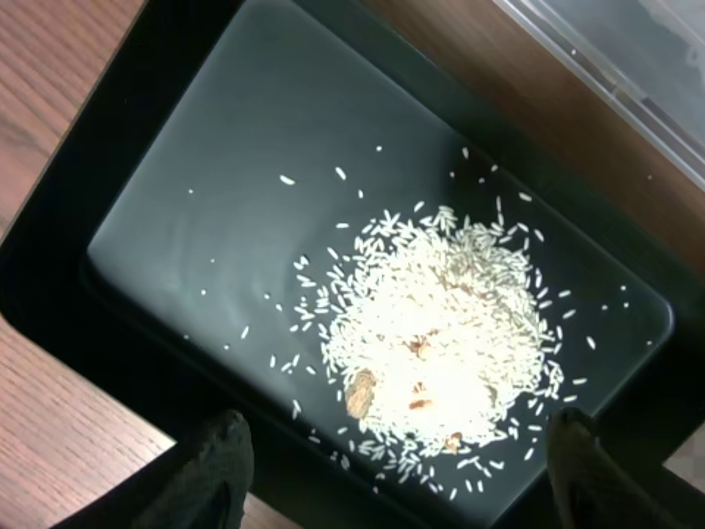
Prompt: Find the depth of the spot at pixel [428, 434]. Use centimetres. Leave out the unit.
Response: 23.5

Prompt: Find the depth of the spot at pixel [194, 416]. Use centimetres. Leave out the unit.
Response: 22.3

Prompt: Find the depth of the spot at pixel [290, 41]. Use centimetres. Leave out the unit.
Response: 21.1

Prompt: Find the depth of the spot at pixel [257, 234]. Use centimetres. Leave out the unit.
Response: 22.8

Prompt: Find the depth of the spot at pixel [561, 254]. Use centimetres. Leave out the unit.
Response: 21.2

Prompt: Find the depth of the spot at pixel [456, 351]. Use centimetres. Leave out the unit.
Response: 22.2

